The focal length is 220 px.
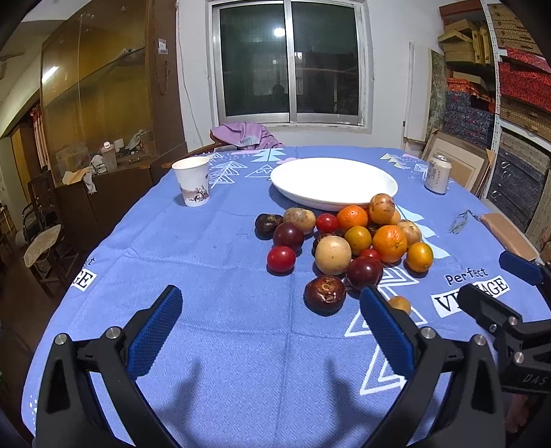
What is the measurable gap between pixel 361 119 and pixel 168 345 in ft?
5.840

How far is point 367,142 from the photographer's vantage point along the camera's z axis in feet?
4.789

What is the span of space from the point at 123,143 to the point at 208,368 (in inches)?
63.43

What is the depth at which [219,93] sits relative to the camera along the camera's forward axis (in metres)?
1.378

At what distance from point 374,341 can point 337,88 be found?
170.2 centimetres

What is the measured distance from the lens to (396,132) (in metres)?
1.392

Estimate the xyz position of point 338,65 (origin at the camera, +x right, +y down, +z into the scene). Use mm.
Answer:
(479, -1190, 1260)

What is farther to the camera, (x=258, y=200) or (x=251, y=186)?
(x=251, y=186)

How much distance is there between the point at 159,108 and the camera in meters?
1.016

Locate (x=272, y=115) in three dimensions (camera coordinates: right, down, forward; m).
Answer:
(-0.016, -0.827, 1.504)

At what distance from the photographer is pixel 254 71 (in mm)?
1323

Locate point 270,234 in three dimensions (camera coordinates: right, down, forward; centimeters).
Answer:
(-0.8, 1.5, 30.4)

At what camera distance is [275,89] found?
1.399 meters

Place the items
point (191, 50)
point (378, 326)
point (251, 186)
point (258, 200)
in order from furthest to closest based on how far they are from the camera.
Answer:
point (191, 50) > point (251, 186) > point (258, 200) > point (378, 326)

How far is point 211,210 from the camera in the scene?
0.384 m

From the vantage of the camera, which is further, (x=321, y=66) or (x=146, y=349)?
(x=321, y=66)

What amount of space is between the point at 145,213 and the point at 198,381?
1.121 feet

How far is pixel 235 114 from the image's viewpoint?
1.508 metres

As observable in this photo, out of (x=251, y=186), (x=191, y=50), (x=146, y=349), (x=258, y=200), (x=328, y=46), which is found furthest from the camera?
(x=328, y=46)

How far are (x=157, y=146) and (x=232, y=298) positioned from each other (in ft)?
3.927

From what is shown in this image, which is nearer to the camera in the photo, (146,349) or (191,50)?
(146,349)

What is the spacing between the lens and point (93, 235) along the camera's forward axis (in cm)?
116.9

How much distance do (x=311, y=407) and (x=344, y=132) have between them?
1635 millimetres
